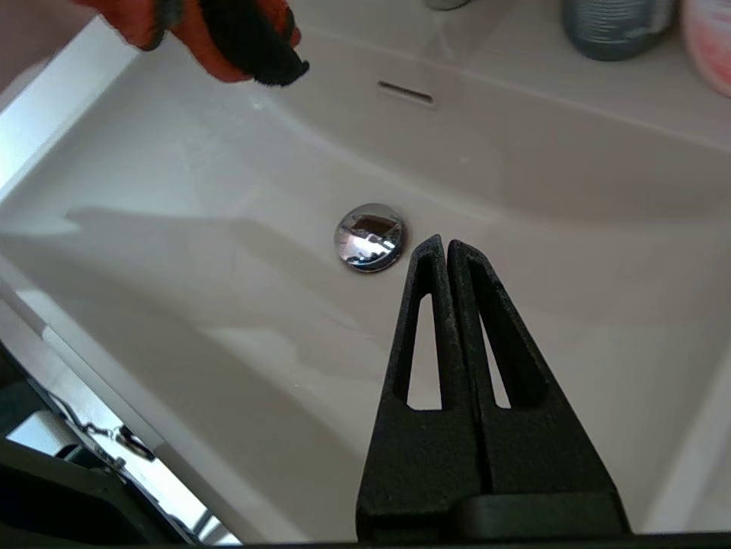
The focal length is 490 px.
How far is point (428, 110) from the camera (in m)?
0.415
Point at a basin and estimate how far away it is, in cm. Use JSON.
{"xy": [156, 233], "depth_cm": 53.3}
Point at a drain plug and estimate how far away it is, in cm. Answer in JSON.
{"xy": [369, 239], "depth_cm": 47.1}
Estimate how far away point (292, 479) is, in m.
0.313
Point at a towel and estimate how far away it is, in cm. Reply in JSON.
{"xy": [237, 33], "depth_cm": 21.3}
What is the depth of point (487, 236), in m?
0.436
